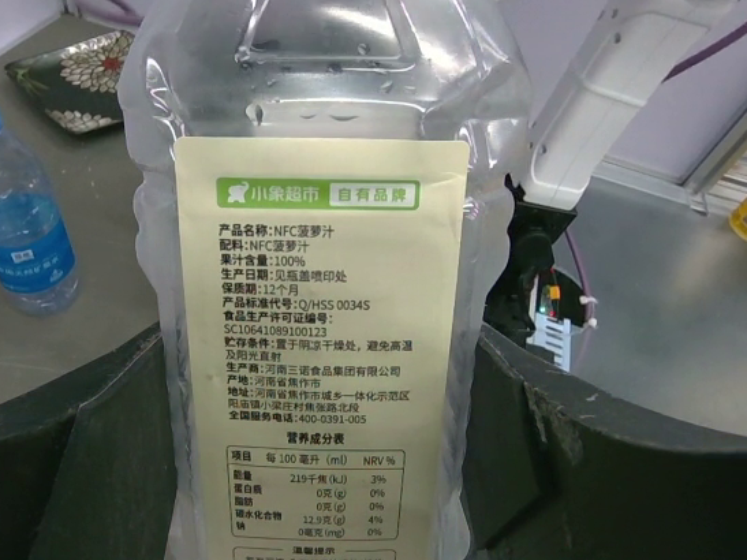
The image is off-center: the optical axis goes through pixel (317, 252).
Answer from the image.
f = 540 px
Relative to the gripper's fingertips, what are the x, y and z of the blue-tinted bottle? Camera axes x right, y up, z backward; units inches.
(-9.2, 1.8, -10.3)

